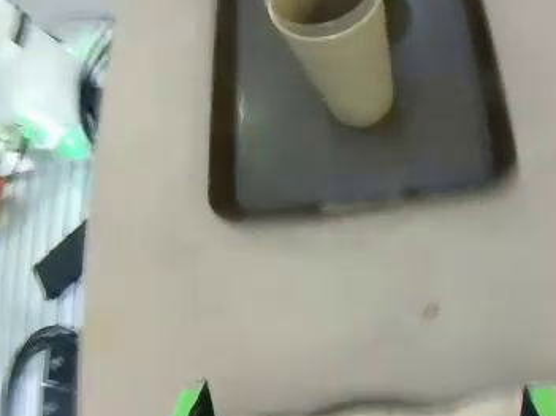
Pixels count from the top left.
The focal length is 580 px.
By what amount is the point at x=235, y=70 deeper than the point at x=247, y=413? (Unit: meters) Just the number. 0.125
Pick the nearer of the point at x=113, y=70 and the point at x=344, y=399. point at x=344, y=399
How far does the camera sit from the point at x=289, y=266? (Unit: meters) Just the number. 0.522
Give me the depth of the point at x=154, y=287. (Unit: meters) Just the number. 0.561
